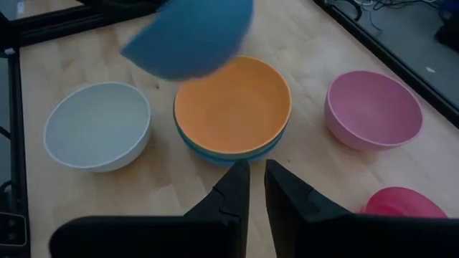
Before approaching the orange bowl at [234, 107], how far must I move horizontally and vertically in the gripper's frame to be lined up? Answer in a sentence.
In gripper coordinates, pointing the fingers straight at the orange bowl at [234, 107] calls for a shift of 0.2 in left and 1.7 in down.
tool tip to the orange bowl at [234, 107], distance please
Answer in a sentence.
The distance from the fingertips to the orange bowl at [234, 107] is 10.9 in.
